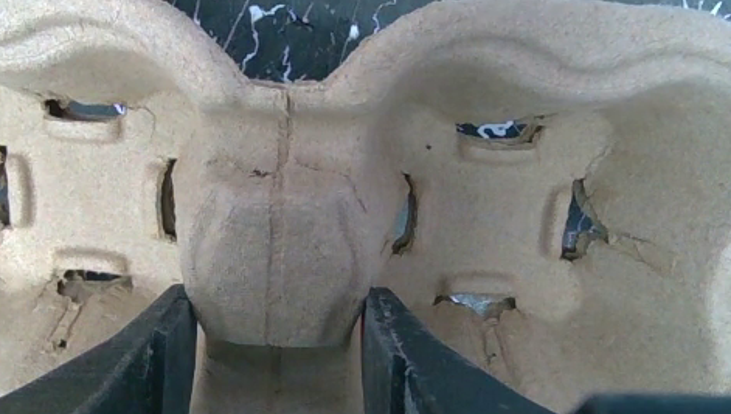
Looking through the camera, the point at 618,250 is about 16.0 cm away.
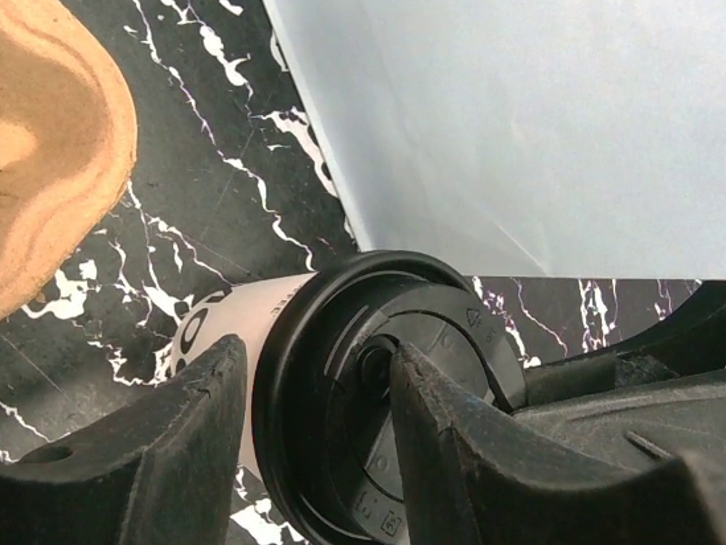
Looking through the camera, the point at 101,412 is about 21.7 cm away.
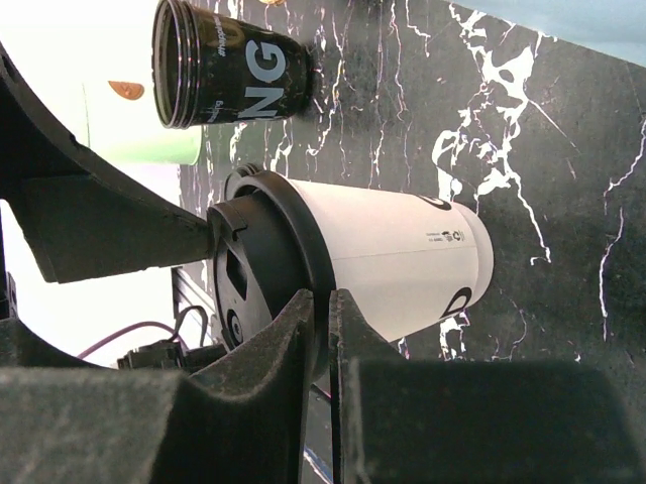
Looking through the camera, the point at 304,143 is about 36.7 cm away.
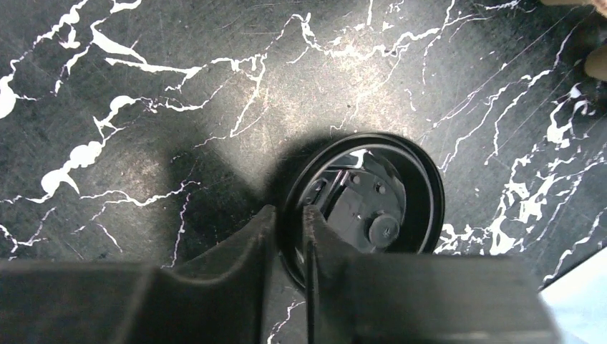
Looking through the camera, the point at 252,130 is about 14.8 cm away.
